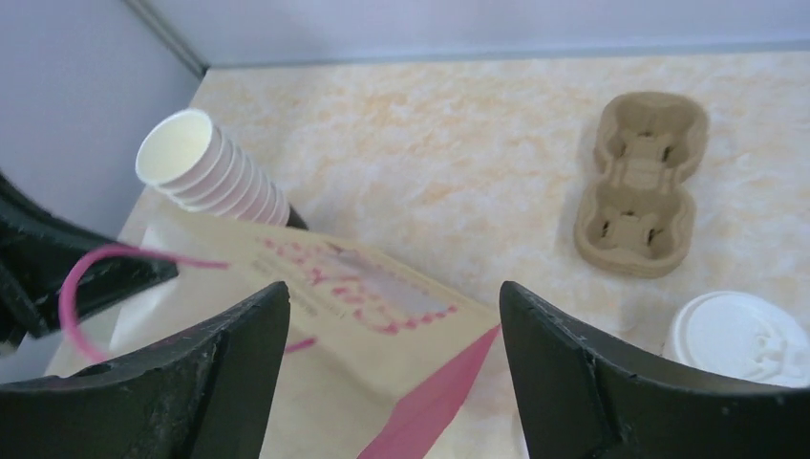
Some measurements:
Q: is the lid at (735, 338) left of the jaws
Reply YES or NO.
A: NO
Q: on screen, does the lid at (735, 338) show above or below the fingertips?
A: below
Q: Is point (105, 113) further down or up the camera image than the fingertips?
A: up
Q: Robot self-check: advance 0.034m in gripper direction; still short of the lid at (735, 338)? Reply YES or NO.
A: YES
